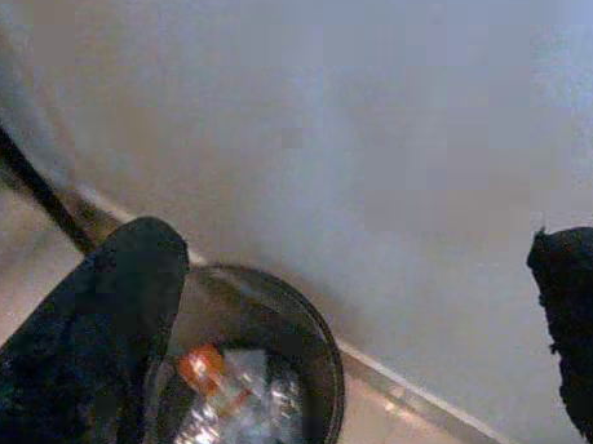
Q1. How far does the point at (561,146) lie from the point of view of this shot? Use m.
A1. 0.237

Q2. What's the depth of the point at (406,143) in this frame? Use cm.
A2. 29.8

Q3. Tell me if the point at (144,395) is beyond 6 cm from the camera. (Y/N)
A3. Y.

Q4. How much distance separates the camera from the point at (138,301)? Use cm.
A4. 7.9

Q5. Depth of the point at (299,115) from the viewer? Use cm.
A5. 33.4

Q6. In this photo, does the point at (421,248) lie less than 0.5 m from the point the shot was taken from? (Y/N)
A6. Y.

